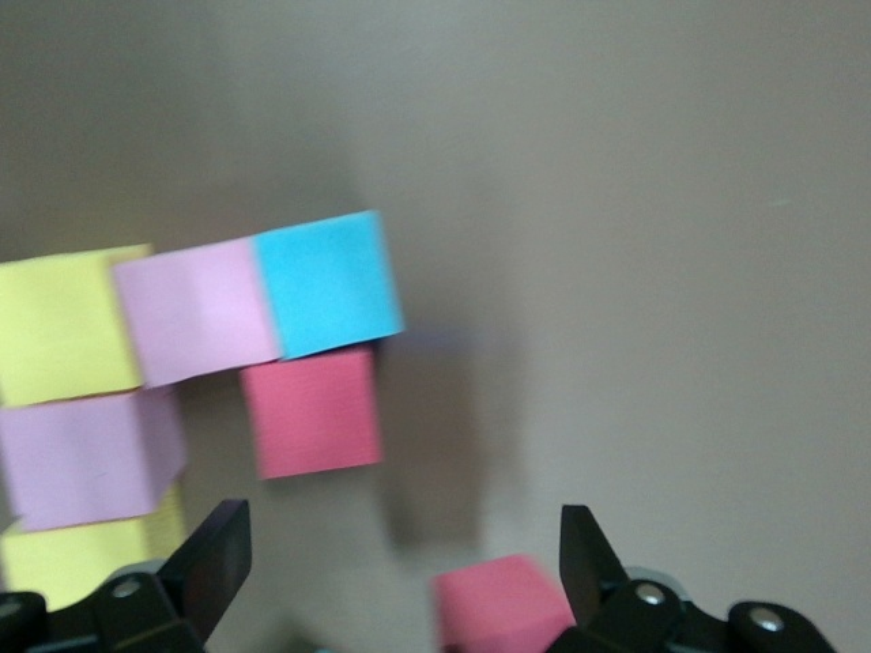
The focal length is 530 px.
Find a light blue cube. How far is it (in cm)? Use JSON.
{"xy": [328, 278], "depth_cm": 25.0}
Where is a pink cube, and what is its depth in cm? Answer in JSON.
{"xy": [313, 411], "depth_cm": 26.3}
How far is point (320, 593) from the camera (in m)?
0.35
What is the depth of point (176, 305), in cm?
24.1
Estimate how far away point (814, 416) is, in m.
0.39
